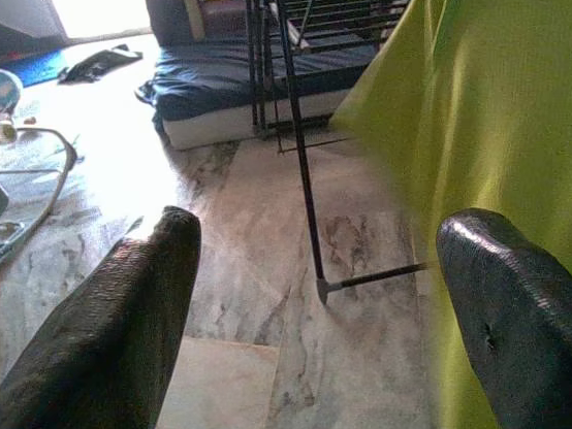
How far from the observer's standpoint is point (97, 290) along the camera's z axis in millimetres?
64

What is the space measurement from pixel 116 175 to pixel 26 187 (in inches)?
11.23

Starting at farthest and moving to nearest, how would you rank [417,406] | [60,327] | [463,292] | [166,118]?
[166,118] > [417,406] > [463,292] > [60,327]

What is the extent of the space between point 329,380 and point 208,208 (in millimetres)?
598

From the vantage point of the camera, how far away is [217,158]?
4.522 ft

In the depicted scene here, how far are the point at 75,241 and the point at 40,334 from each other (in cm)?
120.3

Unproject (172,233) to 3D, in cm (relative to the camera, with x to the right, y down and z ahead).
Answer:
(-2.3, 0.4, 8.5)

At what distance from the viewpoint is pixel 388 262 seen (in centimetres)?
100.9

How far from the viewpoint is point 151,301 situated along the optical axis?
0.219 feet

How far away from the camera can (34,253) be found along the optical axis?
1.114m

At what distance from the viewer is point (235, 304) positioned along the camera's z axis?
37.59 inches

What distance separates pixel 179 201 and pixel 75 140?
1.936ft

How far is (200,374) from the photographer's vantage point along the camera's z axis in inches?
33.02

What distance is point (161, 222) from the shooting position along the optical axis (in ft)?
0.290

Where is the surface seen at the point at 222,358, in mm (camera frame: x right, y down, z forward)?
(-130, 295, 861)

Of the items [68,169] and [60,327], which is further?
[68,169]

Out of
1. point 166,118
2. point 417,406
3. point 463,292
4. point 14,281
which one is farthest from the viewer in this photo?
point 166,118

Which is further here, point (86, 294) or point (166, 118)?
point (166, 118)

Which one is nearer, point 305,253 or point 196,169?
point 305,253

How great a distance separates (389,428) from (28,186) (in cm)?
125.9

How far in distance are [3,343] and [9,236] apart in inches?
14.18

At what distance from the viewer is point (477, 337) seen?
0.264 ft

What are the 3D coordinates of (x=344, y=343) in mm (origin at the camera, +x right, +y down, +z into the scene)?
(121, 267, 862)
